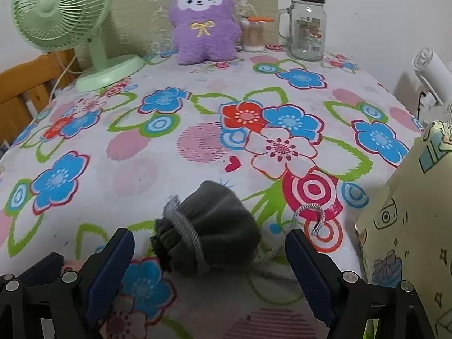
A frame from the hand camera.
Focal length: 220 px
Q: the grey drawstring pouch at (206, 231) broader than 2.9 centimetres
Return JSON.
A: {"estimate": true}
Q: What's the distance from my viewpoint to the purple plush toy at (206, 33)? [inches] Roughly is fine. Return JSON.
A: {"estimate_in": 14}
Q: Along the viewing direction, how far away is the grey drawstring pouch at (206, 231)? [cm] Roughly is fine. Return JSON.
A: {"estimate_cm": 11}
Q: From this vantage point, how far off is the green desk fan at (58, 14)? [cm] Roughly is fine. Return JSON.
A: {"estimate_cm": 24}
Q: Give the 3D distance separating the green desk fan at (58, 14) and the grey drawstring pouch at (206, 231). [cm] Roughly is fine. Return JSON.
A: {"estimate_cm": 42}
